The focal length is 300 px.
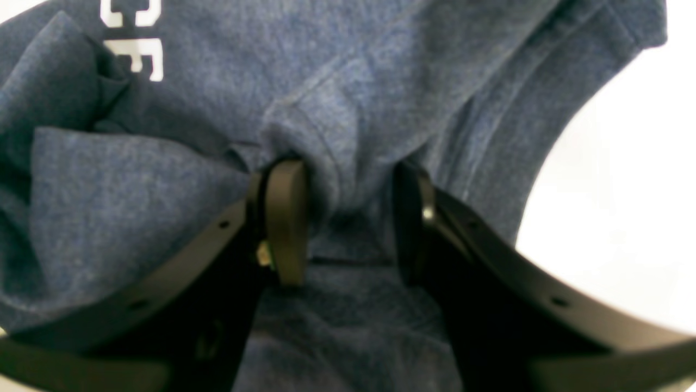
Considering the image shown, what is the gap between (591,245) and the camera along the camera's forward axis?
125mm

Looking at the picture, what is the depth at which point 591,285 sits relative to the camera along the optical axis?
0.126m

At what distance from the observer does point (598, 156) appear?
12.2 centimetres

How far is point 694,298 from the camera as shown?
0.118 m

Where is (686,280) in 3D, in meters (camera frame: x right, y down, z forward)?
(0.137, 0.034, 0.118)

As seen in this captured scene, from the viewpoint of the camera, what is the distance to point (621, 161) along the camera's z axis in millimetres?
121

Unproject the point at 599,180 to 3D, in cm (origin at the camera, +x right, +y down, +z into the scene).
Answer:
(10.4, -0.7, 12.3)

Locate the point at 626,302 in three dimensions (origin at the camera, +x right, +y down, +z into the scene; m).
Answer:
(0.117, 0.045, 0.124)

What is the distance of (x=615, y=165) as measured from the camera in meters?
0.121

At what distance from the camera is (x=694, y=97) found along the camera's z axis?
11.3 centimetres

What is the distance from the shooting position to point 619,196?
4.79 inches

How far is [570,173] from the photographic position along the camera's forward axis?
12.4 centimetres
